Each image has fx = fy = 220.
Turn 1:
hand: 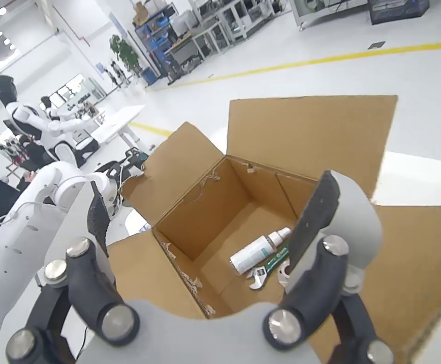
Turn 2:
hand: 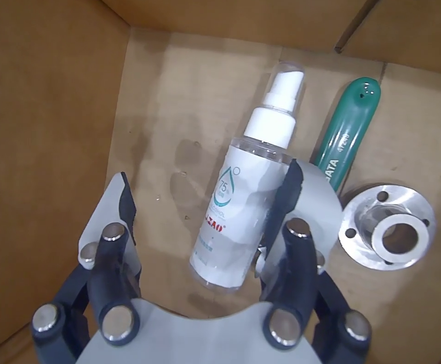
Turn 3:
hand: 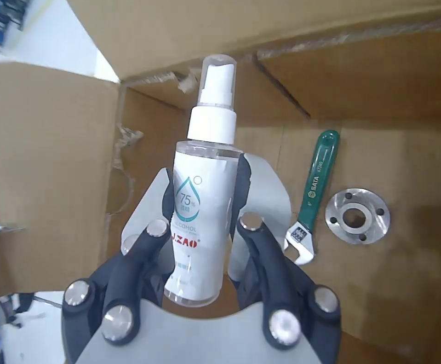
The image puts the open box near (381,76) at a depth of 0.14 m.
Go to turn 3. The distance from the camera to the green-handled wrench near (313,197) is 0.25 m.
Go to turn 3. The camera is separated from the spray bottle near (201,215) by 0.12 m.
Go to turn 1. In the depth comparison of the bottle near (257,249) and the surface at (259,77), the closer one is the bottle near (257,249).
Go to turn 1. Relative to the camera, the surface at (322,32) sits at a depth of 2.84 m.
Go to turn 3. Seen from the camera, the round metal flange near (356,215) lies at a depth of 0.23 m.
